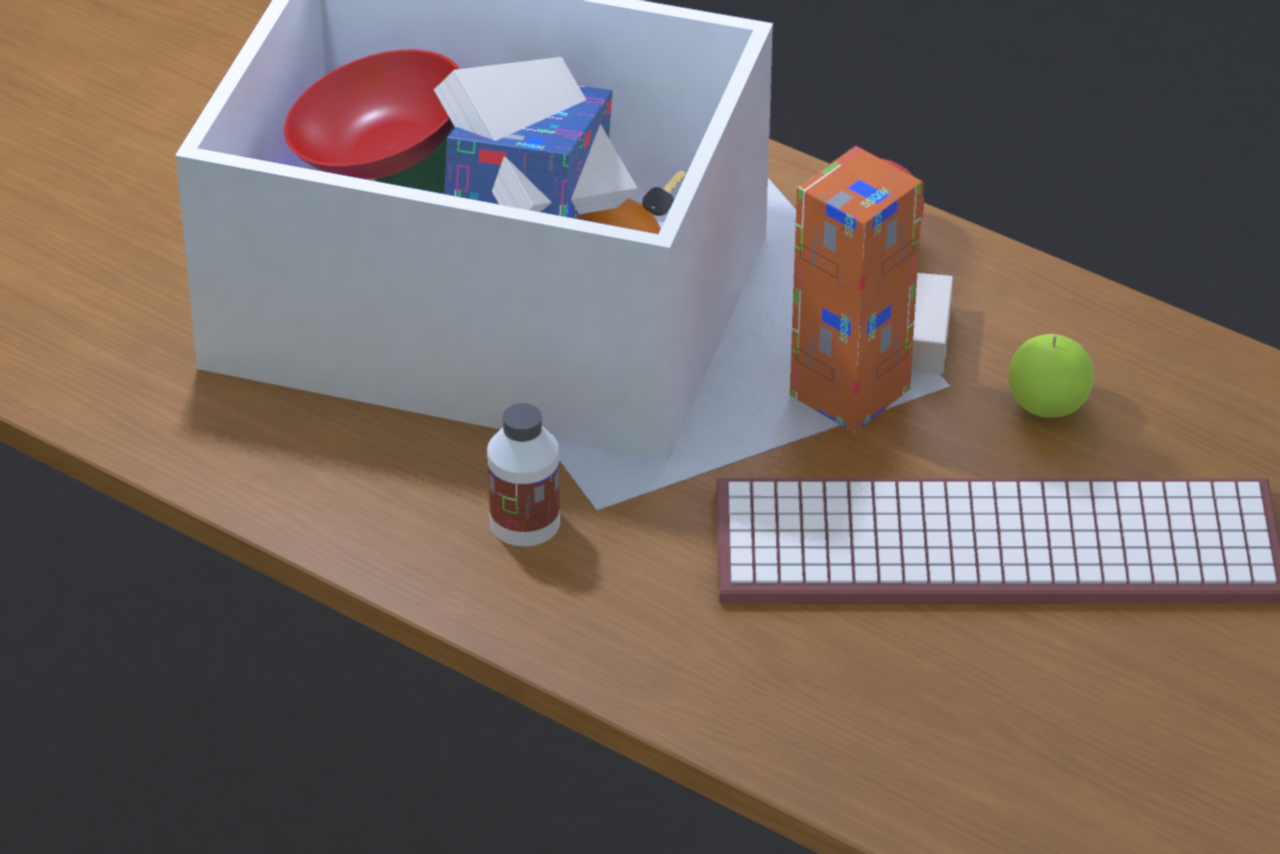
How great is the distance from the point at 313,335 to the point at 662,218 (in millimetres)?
359

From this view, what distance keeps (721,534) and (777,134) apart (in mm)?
1844

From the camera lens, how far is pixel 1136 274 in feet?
15.04

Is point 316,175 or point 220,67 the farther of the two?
point 220,67

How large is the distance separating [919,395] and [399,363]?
421 mm

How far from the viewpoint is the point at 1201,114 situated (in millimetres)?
4817

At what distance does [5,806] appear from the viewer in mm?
3948

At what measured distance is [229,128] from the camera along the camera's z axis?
3.09 meters

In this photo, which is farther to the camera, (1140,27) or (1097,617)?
(1140,27)

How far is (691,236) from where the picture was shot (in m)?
3.00

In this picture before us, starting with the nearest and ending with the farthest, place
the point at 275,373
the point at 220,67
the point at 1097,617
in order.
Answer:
the point at 1097,617
the point at 275,373
the point at 220,67

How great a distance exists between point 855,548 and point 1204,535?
10.63 inches

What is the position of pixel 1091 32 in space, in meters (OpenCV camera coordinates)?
(0.576, -0.503, 4.946)

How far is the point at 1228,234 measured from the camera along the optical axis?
15.224 feet

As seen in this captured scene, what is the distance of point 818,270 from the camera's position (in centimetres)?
303.2

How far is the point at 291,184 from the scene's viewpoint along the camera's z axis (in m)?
3.00

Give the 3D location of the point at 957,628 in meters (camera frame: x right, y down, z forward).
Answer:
(0.241, 0.153, 2.943)
